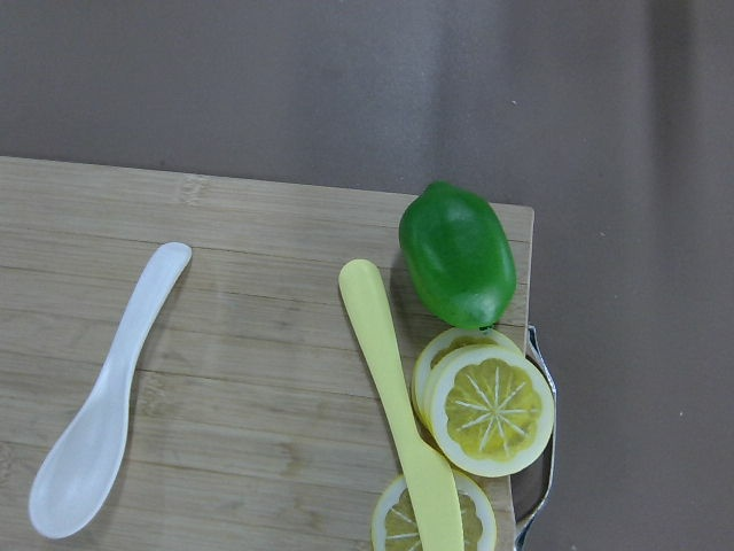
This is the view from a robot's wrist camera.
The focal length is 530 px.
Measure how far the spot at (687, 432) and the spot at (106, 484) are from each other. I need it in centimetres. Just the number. 29.2
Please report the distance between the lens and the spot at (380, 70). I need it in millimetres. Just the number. 323
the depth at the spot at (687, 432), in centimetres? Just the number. 27.4
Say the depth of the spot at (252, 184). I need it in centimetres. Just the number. 29.5
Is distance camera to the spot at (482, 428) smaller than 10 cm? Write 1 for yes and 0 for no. 0
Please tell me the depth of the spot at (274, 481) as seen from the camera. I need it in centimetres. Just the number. 26.4
